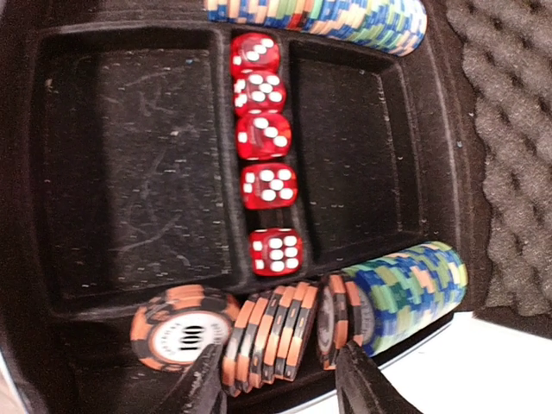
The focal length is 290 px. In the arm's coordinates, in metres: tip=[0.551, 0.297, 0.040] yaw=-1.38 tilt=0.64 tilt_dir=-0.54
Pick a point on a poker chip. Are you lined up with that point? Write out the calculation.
Poker chip: pixel (192, 316)
Going straight down, the gripper lands at: (281, 356)
Error right in the image ≈ -0.028 m
Error up in the image ≈ 0.018 m
Image right, in the arm's axes = (cos(yaw), sin(yaw)) = (cos(-1.38), sin(-1.38)) = (0.190, -0.982)
Image up, in the arm's axes = (-sin(yaw), cos(yaw)) = (0.982, 0.190)
Move = error right × image right + error up × image up = -0.028 × (0.190, -0.982) + 0.018 × (0.982, 0.190) = (0.012, 0.031) m
New position = tip + move = (0.551, 0.297) + (0.012, 0.031) = (0.563, 0.328) m
Distance to move = √(0.012² + 0.031²) = 0.033 m
Lined up (within 0.02 m)? 0.033 ≥ 0.02, so no
